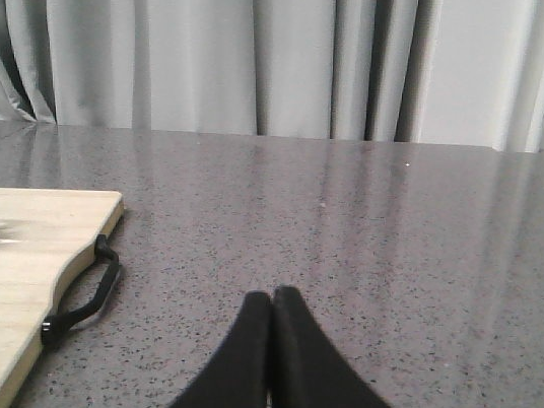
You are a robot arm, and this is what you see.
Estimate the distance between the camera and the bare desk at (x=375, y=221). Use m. The camera depth at the bare desk at (x=375, y=221) is 0.450 metres.
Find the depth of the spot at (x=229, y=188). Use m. The camera is separated from the spot at (x=229, y=188) by 0.512 metres.
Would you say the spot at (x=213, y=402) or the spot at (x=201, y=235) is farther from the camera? Measured from the camera, the farther of the spot at (x=213, y=402) and the spot at (x=201, y=235) is the spot at (x=201, y=235).
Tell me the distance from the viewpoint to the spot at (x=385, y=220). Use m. From the lens, the spot at (x=385, y=220) is about 0.451 metres away.
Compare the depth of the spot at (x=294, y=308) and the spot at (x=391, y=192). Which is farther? In terms of distance to the camera, between the spot at (x=294, y=308) and the spot at (x=391, y=192) the larger belongs to the spot at (x=391, y=192).
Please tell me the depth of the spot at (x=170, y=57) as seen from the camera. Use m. Along the camera's viewing axis, the spot at (x=170, y=57) is 0.724 metres out.
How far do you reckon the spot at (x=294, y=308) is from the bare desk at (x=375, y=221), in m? The direct distance between the spot at (x=294, y=308) and the bare desk at (x=375, y=221) works out to 0.359 metres.
